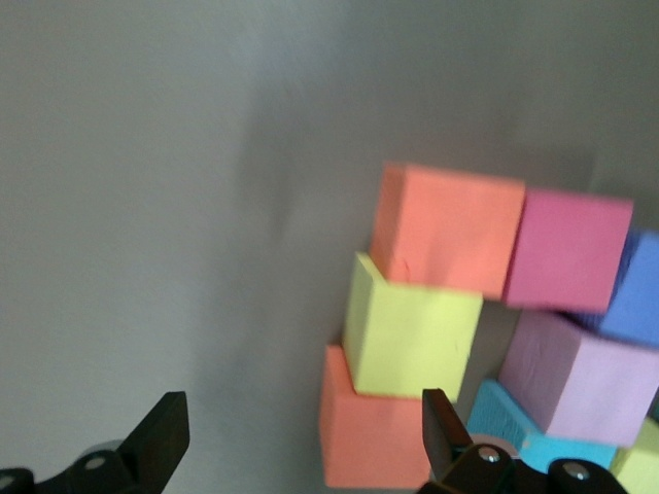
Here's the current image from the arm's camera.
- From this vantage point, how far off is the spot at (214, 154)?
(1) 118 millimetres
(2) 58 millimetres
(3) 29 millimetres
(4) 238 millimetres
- (4)
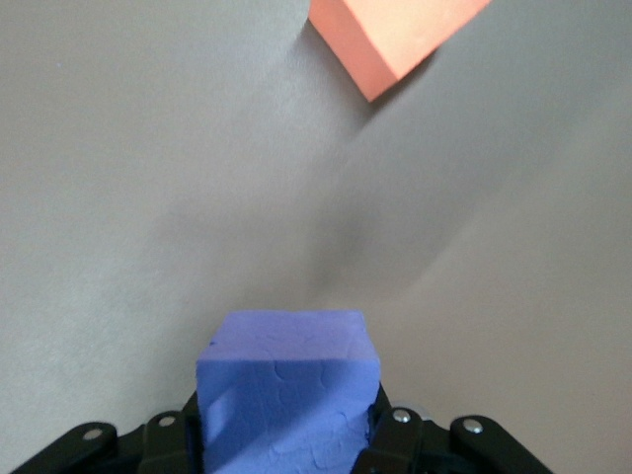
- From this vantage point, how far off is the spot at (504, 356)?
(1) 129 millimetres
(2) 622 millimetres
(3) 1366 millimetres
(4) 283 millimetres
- (4)
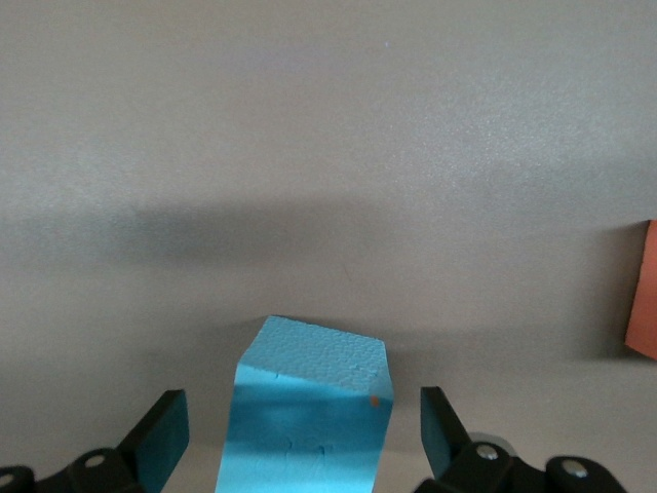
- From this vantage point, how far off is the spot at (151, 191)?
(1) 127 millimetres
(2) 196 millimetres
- (2)
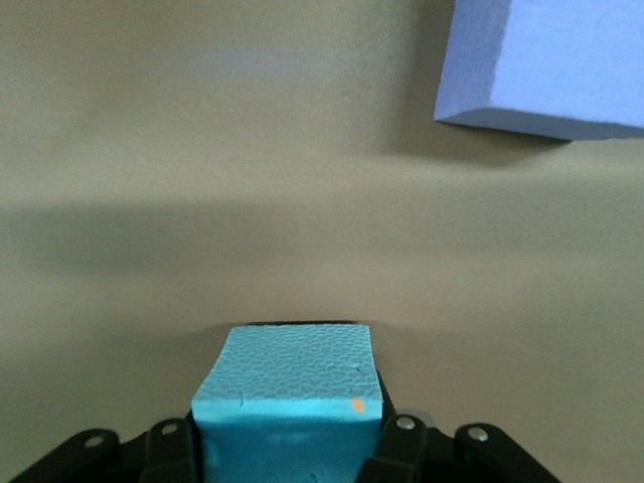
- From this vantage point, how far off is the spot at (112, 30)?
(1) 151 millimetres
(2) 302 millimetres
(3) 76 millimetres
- (1)
